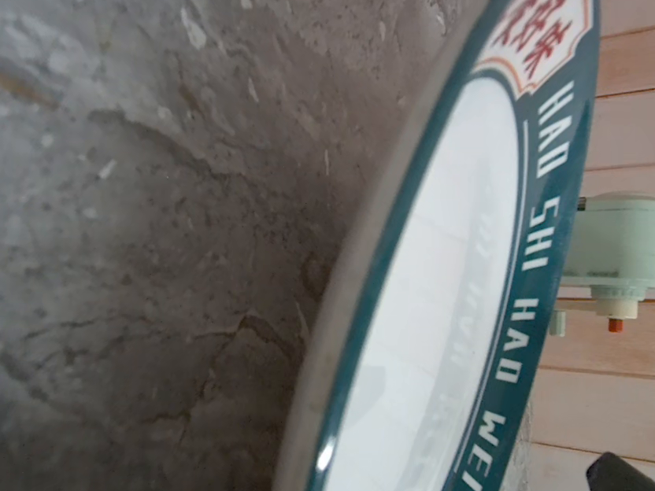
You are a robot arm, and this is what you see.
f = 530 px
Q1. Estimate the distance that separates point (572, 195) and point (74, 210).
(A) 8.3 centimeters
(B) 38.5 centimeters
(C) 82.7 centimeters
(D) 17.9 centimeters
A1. D

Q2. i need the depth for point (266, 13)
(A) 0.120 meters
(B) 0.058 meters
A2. A

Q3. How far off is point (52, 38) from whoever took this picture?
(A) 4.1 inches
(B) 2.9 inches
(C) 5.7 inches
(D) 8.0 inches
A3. B

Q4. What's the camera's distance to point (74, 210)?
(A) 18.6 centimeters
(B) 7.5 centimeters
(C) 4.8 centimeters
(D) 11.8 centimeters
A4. B

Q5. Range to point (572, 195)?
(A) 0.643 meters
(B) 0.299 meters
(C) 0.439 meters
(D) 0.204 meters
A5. D

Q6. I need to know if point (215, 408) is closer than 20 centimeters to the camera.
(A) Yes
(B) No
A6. A

